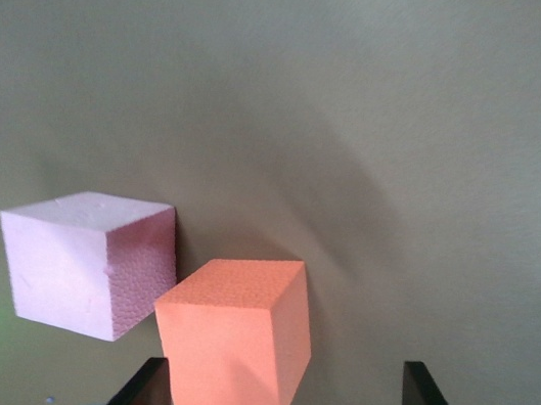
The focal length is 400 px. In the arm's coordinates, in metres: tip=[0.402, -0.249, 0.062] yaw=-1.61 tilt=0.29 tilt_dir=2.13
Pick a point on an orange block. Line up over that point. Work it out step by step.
Orange block: pixel (238, 340)
Spot straight below the gripper: (323, 309)
Error right in the image ≈ -0.026 m
Error up in the image ≈ 0.009 m (measured parallel to the ground, though from here the point appears below the landing spot)
Image right, in the arm's axes = (cos(yaw), sin(yaw)) = (cos(-1.61), sin(-1.61)) = (-0.039, -0.999)
Image up, in the arm's axes = (-sin(yaw), cos(yaw)) = (0.999, -0.039)
Move = error right * image right + error up * image up = -0.026 * (-0.039, -0.999) + 0.009 * (0.999, -0.039) = (0.010, 0.026) m
Target = tip + move = (0.402, -0.249) + (0.010, 0.026) = (0.412, -0.223) m
Distance to move = sqrt(0.010^2 + 0.026^2) = 0.028 m
Already lined up (within 0.02 m)? 0.028 >= 0.02, so no
